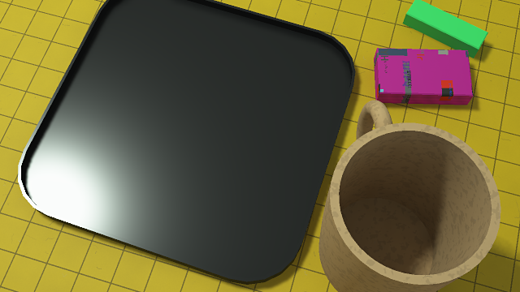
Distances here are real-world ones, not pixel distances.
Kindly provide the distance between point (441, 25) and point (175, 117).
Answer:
210 millimetres.
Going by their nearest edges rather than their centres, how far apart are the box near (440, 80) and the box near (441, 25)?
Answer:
6 millimetres.
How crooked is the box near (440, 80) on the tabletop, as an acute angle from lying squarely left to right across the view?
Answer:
2°.
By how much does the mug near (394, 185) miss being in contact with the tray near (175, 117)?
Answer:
9 millimetres.
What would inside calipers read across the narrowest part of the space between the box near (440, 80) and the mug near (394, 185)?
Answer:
47 millimetres.
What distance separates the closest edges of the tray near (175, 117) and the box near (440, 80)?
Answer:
16 millimetres.
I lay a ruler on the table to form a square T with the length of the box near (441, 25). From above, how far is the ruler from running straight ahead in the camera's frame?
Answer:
32°.
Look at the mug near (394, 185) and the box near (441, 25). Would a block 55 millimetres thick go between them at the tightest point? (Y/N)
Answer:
Y.
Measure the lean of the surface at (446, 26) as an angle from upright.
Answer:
89°.
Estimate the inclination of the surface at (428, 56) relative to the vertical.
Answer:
90°.
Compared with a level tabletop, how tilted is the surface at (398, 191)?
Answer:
87°.
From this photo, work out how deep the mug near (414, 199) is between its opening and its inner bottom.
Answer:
105 millimetres.
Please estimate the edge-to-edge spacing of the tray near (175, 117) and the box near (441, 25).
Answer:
54 millimetres.
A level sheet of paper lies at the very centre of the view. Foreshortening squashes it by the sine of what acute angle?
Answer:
67°.
